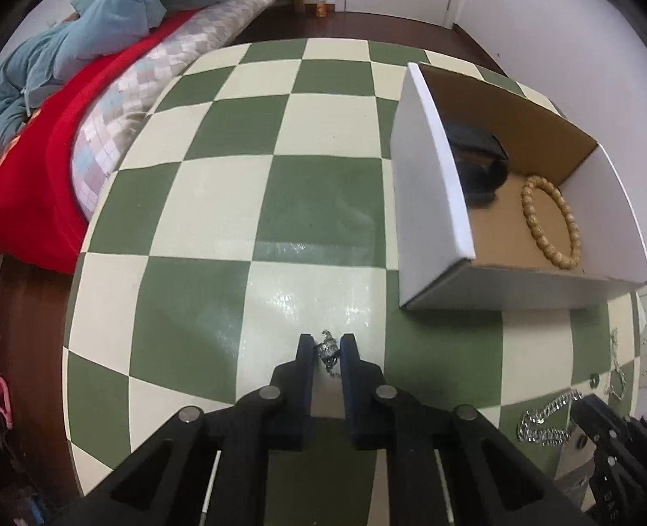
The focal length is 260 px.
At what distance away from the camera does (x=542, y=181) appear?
161 mm

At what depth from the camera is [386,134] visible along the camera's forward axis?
0.596 ft

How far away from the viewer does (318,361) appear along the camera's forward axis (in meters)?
0.128

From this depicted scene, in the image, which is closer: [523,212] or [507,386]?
[507,386]

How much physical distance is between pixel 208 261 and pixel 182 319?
0.125ft

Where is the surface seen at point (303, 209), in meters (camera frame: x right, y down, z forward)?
(-0.012, -0.033, 0.158)

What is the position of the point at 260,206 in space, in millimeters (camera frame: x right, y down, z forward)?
(-39, -36, 160)

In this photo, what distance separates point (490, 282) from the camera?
8.3 cm

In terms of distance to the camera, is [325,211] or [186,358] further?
[325,211]

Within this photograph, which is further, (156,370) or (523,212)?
(523,212)

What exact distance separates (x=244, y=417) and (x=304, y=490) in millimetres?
88

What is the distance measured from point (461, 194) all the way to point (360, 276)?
0.256 feet

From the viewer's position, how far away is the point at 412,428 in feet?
0.196

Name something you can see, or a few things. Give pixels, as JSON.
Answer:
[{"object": "thin necklace", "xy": [328, 351]}]

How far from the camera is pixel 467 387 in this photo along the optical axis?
4.72 inches

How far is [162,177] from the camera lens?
6.80 inches

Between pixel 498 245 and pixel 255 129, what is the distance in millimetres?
200

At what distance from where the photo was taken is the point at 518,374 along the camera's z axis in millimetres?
120
